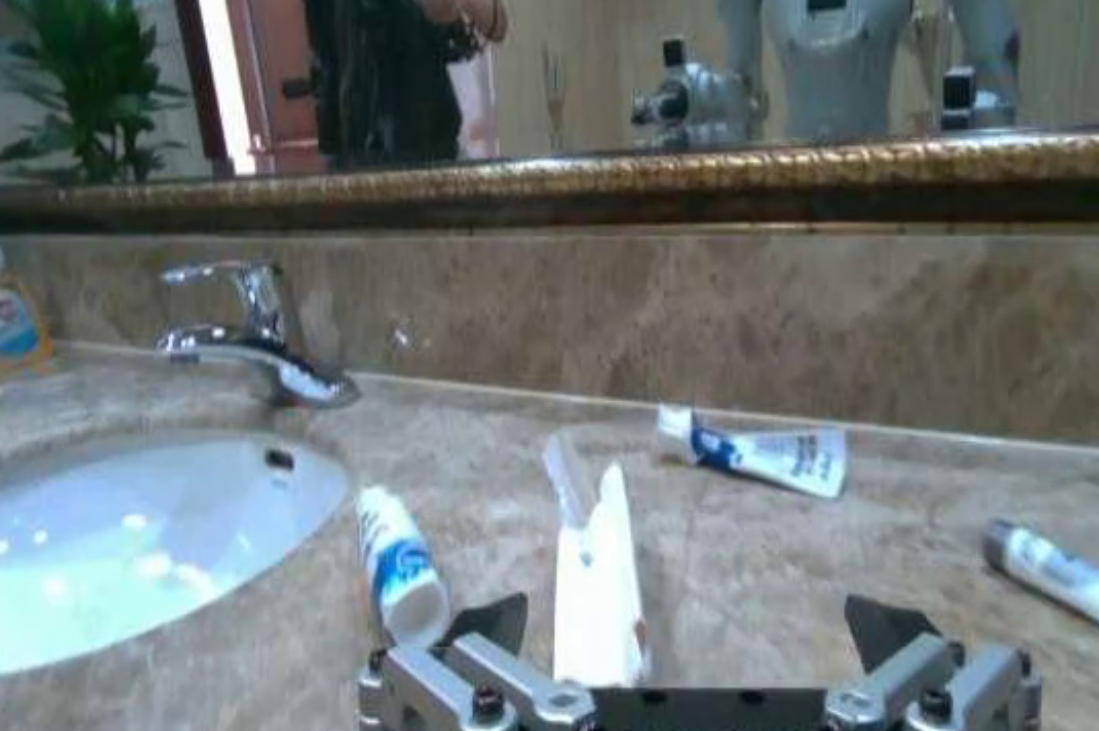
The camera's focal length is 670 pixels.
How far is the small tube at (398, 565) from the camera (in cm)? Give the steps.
Real size: about 3.8 cm
Edge pixels: (367, 573), (432, 557)
Size in pixels = sqrt((432 - 367)^2 + (573 - 557)^2) = 67 px
Depth = focal length * real size / size in pixels = 670 * 3.8 / 67 = 38.0 cm
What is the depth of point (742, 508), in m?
0.47
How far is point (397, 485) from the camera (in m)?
0.55
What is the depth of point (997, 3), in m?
1.19
